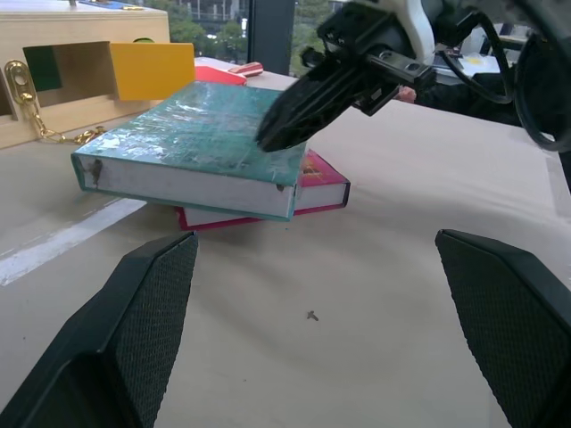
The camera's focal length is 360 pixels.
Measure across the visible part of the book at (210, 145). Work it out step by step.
Real size ≈ 15.5 cm
Opposite edges: (110, 131), (302, 159)
Size in pixels = √((302 - 110)² + (159 - 131)²) = 194 px
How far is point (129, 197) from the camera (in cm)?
25.8
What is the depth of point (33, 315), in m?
0.198
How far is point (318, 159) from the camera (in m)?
0.360
